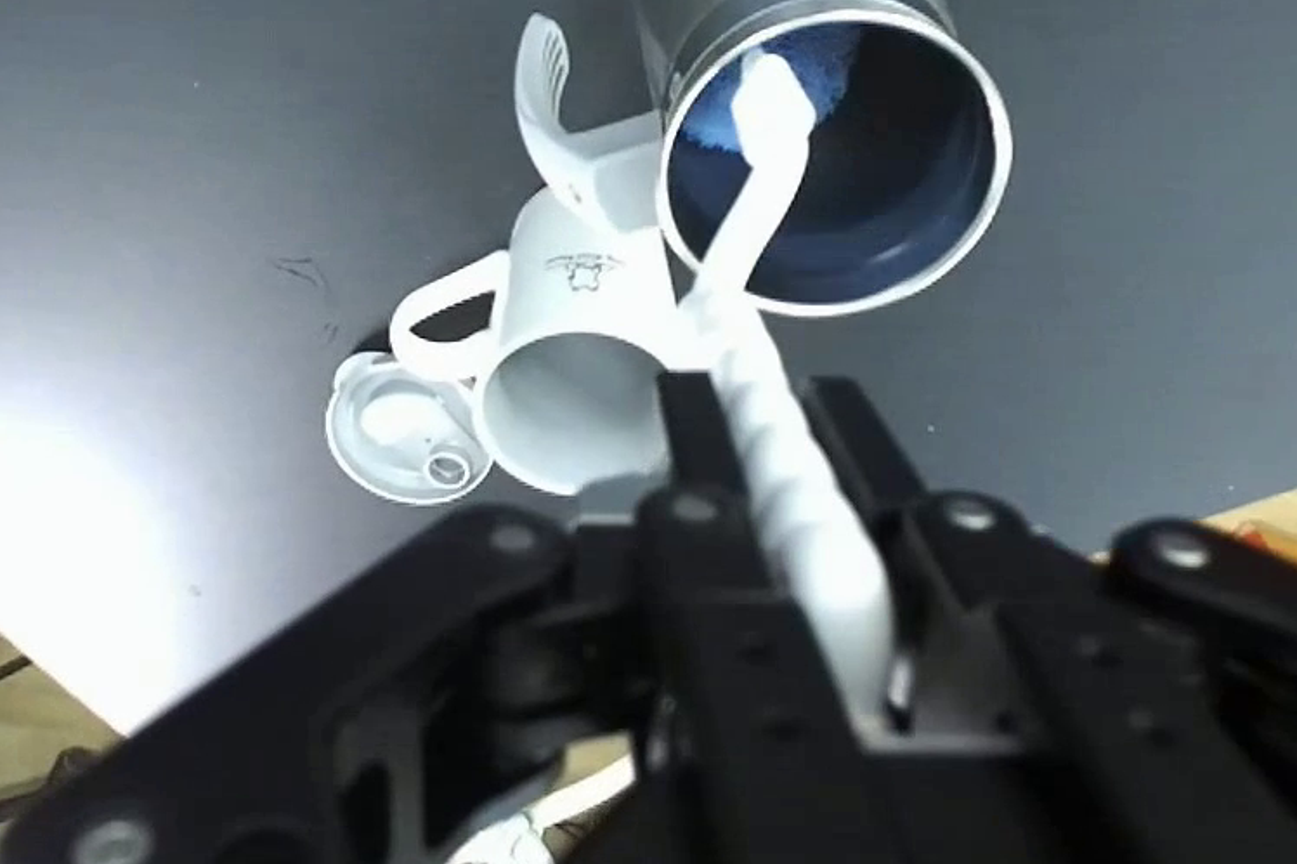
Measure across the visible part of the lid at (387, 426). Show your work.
Physical span ≈ 9.0 cm
Edges: (328, 403), (489, 467)
Apparent span = √((489 - 328)² + (467 - 403)²) = 173 px
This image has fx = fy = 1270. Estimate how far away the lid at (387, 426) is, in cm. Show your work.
Depth = focal length · physical span / apparent span = 1270 · 9.0 / 173 = 66.1 cm
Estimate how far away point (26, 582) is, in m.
0.76
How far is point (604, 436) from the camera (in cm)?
53.2
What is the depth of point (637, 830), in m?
0.09
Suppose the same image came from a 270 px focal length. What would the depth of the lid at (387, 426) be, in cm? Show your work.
Depth = focal length · physical span / apparent span = 270 · 9.0 / 173 = 14.0 cm
